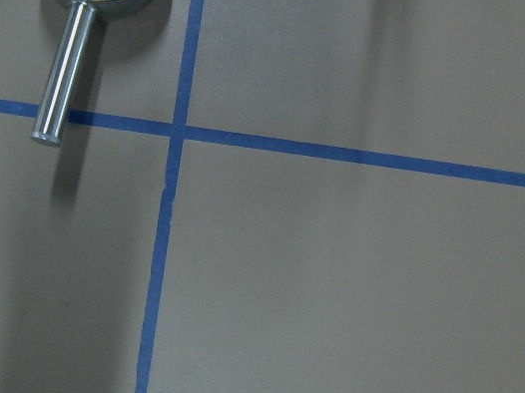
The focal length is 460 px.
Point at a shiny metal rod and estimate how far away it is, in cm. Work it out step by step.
Pixel: (52, 113)
Endpoints: (44, 144), (85, 3)
Apparent span = √((85 − 44)² + (144 − 3)²) = 147 px
True span ≈ 9.7 cm
Depth = focal length × true span / apparent span = 460 × 9.7 / 147 = 30.4 cm
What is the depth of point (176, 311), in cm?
34.0
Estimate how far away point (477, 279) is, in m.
0.35
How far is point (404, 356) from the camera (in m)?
0.34
